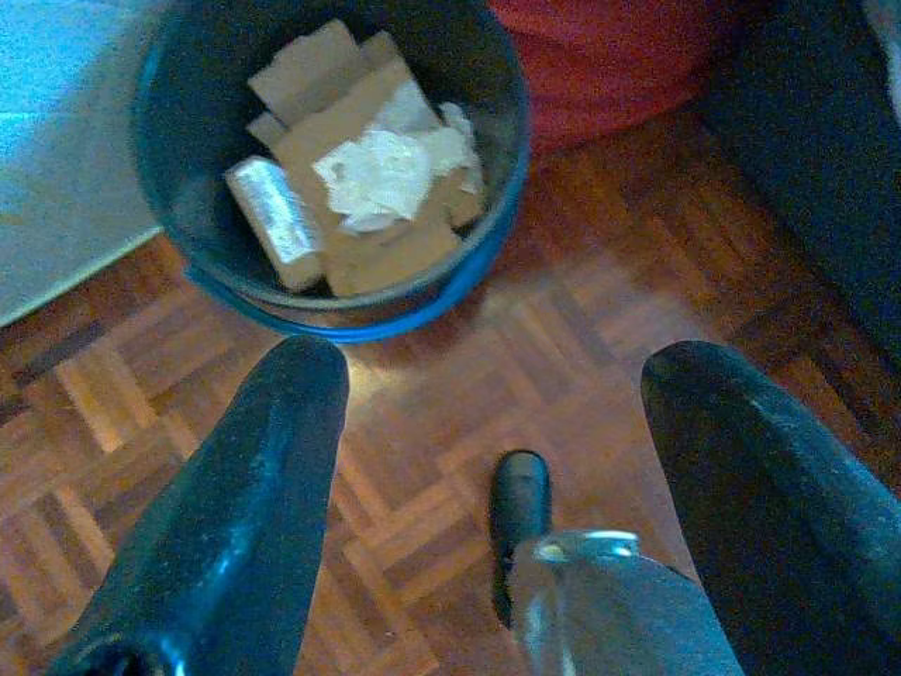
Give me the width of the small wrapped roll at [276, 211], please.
5.2 centimeters

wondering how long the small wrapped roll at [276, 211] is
12.9 centimeters

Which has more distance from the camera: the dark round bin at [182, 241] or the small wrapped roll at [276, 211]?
the small wrapped roll

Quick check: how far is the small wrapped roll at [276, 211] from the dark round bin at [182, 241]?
11.8 centimeters

